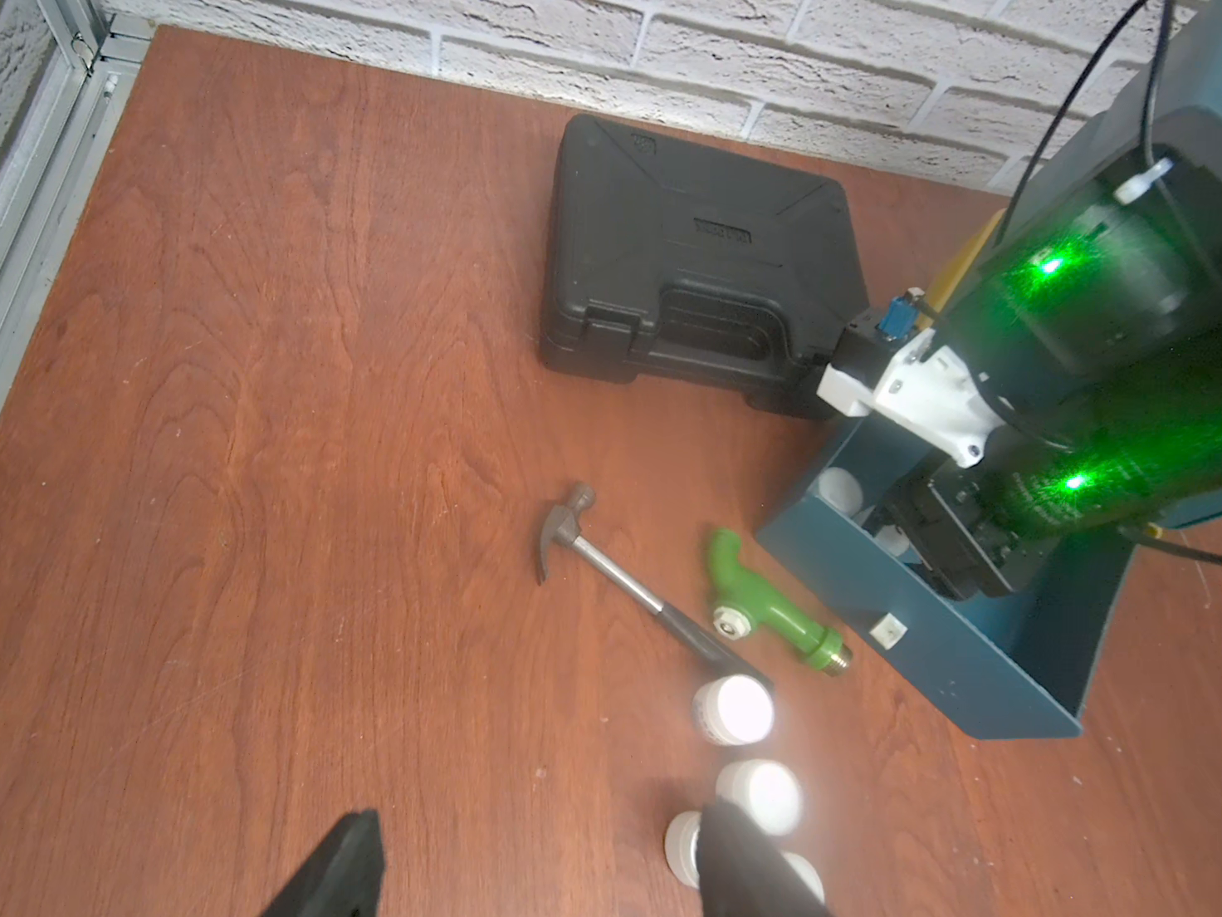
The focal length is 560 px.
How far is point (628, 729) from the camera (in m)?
0.32
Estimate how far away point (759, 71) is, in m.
0.53
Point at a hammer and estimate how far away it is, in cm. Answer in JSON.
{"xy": [559, 529], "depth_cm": 34.3}
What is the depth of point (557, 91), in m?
0.54
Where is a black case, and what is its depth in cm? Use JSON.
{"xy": [703, 267], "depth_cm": 37.7}
